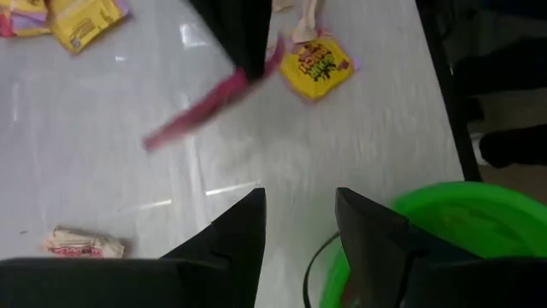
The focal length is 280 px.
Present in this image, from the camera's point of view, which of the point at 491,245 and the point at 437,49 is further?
the point at 437,49

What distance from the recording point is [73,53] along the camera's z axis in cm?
29.6

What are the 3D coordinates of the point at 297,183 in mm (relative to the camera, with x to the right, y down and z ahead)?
(22, 27, 286)

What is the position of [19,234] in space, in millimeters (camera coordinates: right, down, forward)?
(-256, 78, 274)

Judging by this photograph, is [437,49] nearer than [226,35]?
No

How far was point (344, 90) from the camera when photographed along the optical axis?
11.72 inches

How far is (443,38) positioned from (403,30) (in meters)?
0.046

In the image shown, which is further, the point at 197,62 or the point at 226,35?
the point at 197,62

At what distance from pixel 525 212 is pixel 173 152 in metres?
0.282

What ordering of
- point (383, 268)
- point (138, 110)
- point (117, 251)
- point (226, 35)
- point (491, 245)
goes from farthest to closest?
point (138, 110) → point (117, 251) → point (491, 245) → point (226, 35) → point (383, 268)

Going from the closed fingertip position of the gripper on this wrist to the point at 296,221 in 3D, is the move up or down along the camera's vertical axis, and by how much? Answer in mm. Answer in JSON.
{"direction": "down", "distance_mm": 46}

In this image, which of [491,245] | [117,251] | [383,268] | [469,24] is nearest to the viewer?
[383,268]

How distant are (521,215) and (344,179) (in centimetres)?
14.8

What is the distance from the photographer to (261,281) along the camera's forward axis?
27.5 cm

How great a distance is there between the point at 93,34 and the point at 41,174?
0.510 ft

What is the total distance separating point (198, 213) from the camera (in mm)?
281

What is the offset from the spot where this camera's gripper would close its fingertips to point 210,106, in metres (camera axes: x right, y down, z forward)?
(-0.048, -0.048, 0.051)

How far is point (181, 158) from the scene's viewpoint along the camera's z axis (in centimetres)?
28.7

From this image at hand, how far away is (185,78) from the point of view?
0.974ft

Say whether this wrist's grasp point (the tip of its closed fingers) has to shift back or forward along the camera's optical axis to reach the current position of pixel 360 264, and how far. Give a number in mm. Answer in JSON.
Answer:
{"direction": "back", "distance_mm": 25}

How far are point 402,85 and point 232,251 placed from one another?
298mm

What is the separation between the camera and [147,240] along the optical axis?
27.6 cm

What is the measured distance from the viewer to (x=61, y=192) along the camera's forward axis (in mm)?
279

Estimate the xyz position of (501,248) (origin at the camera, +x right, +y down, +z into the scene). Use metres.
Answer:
(0.162, 0.066, 0.197)

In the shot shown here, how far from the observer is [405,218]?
77mm

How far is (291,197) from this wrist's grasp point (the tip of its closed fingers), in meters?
0.177

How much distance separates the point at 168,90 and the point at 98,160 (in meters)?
0.102
